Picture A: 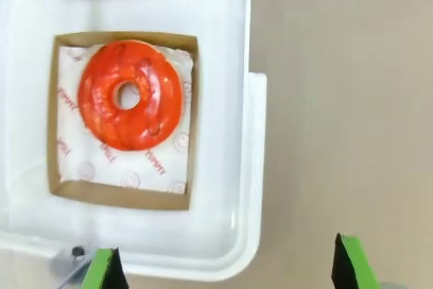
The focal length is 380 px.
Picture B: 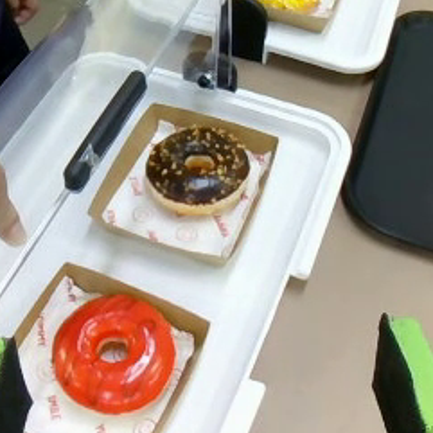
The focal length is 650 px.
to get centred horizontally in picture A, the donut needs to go right.
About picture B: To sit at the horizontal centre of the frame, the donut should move right.
